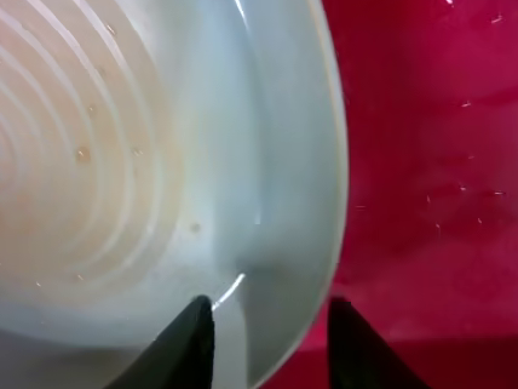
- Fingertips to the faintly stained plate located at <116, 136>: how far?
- About 2.2 in.
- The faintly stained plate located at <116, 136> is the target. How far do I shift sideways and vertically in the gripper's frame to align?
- Left by 1.5 in; up by 1.5 in.
